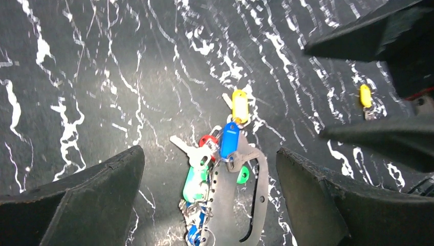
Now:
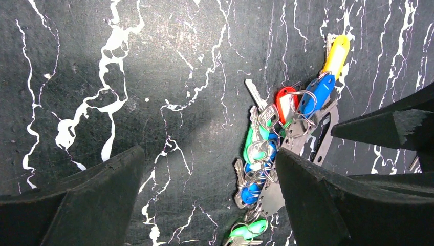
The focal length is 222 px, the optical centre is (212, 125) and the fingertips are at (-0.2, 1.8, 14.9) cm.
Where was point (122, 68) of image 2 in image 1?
[77, 147]
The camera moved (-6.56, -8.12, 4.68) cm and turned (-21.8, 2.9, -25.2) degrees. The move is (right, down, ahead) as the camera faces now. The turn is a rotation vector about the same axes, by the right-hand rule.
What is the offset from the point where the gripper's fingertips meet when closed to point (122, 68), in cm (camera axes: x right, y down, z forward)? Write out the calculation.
Same point in image 1: (77, 147)
Lens distortion: small
With the camera's turn undone = (77, 147) rotated by (21.8, -2.9, 25.2) degrees = (72, -9)
Disparity in y = -9 - 68 = -77 px
Pixels from centre = -9 - 125 = -134 px
Depth = (focal length * move down - pixels from centre * move ahead) / disparity = (222 * (-8.12) - (-134) * 4.68) / (-77) = (-1802.64 - (-627.12)) / (-77) = -1175.52 / (-77) = 15.3 cm
Right of the camera = (x - centre x) * depth / focal length = (122 - 212) * 15.3 / 222 = -6.2 cm
Down from the camera = (y - centre y) * depth / focal length = (68 - 125) * 15.3 / 222 = -3.9 cm
Offset = (right, down, depth) - fingertips = (-6.2, -3.9, 15.3) - (-0.2, 1.8, 14.9) = (-6.0, -5.7, 0.4) cm
Between the fingers? no
